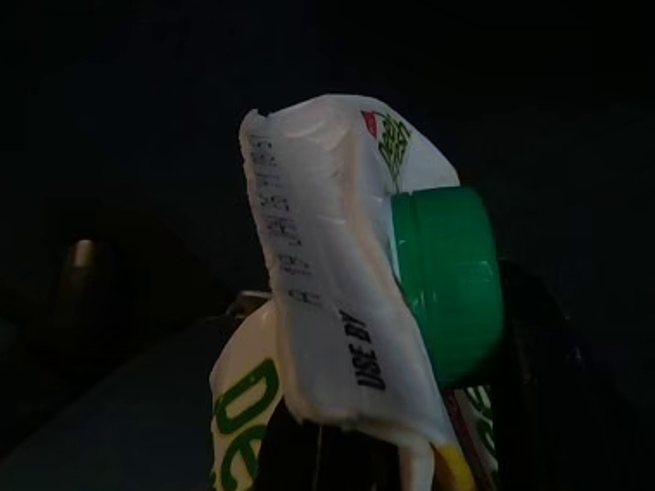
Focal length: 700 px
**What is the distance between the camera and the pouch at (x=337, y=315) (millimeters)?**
72 mm from the camera.

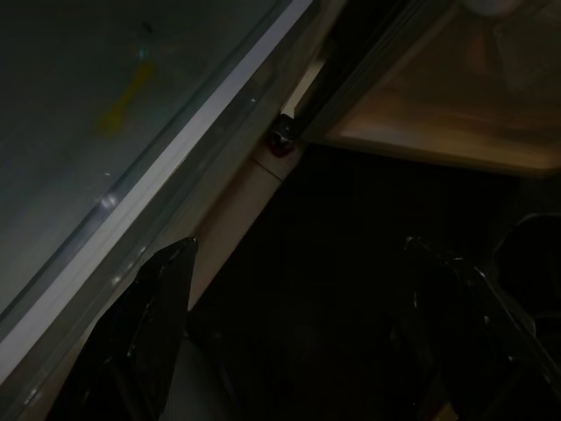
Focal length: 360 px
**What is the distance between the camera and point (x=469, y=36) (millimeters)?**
330 mm from the camera.

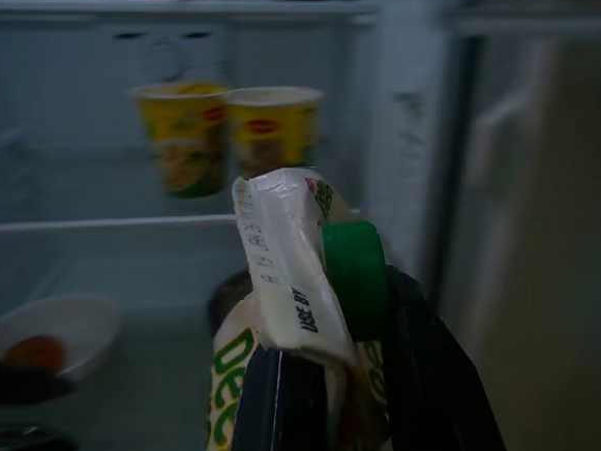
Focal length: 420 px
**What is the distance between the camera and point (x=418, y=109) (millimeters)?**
253 mm from the camera.

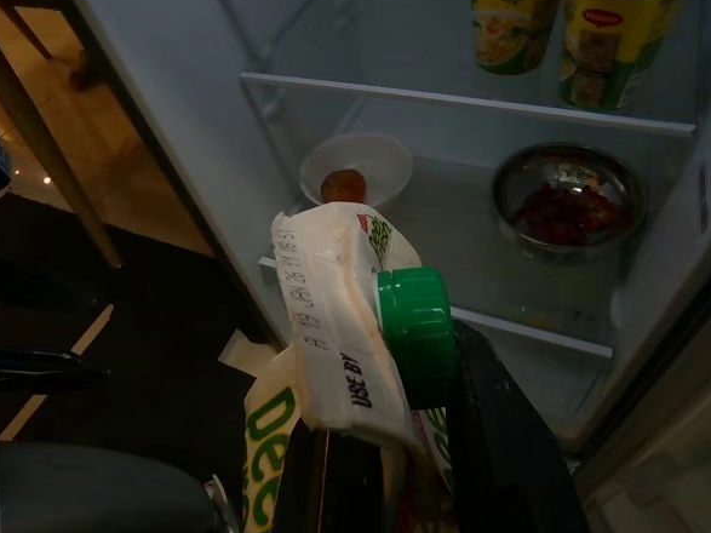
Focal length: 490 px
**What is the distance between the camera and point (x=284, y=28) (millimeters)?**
582 mm from the camera.

